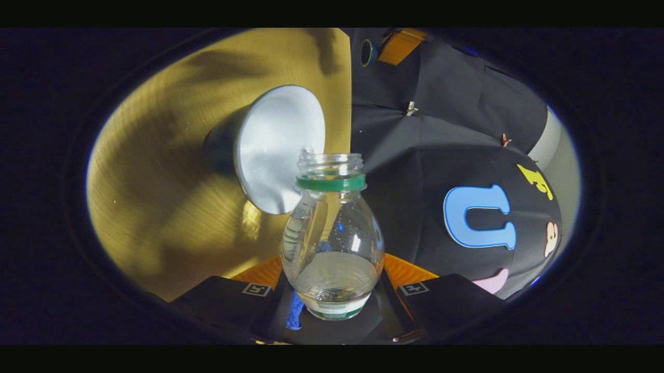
- Give the depth of pixel x=380, y=251 relative to the camera. Round it. Say it as you would aloud.
- Nine centimetres.
- Give the depth of pixel x=382, y=292 relative to the camera. Round it. Say it as you would aloud.
- Eight centimetres.
- Give the depth of pixel x=323, y=302 relative to the camera. Round it. Say it as you would aloud.
- Eight centimetres.
- Give the depth of pixel x=398, y=244 relative to the camera. Round it. Say it as you would aloud.
- Forty-seven centimetres.
